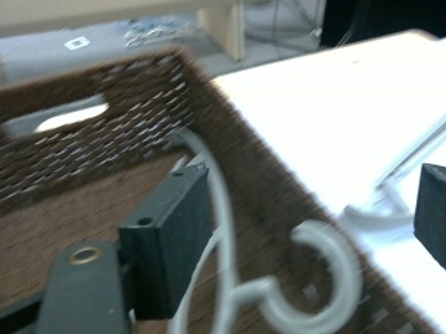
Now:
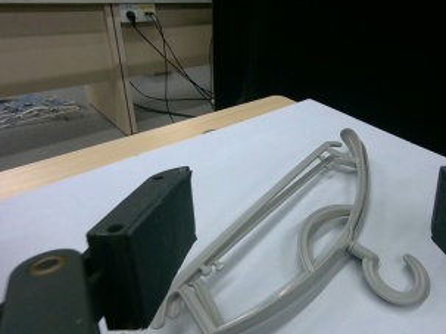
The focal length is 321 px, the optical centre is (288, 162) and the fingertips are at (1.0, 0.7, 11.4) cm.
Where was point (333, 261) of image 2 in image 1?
out of view
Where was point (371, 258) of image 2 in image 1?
out of view
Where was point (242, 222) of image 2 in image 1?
[420, 142]
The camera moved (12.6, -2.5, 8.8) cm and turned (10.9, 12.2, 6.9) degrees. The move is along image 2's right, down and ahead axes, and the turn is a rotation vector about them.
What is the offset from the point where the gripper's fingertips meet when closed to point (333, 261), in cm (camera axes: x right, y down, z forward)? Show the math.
Match in image 1: out of view, so can't triangulate
Estimated depth ≈ 32.9 cm
Right of the camera = (x - centre x) × depth / focal length = (333 - 288) × 32.9 / 321 = 4.6 cm
Down from the camera = (y - centre y) × depth / focal length = (261 - 162) × 32.9 / 321 = 10.1 cm
Offset = (right, down, depth) - fingertips = (4.6, 10.1, 32.9) - (1.0, 0.7, 11.4) = (3.6, 9.4, 21.5) cm
Between the fingers? no
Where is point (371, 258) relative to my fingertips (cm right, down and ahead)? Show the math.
Match in image 1: out of view, so can't triangulate
Estimated depth ≈ 33.4 cm
Right of the camera = (x - centre x) × depth / focal length = (371 - 288) × 33.4 / 321 = 8.6 cm
Down from the camera = (y - centre y) × depth / focal length = (258 - 162) × 33.4 / 321 = 10.0 cm
Offset = (right, down, depth) - fingertips = (8.6, 10.0, 33.4) - (1.0, 0.7, 11.4) = (7.6, 9.3, 22.0) cm
Between the fingers? no
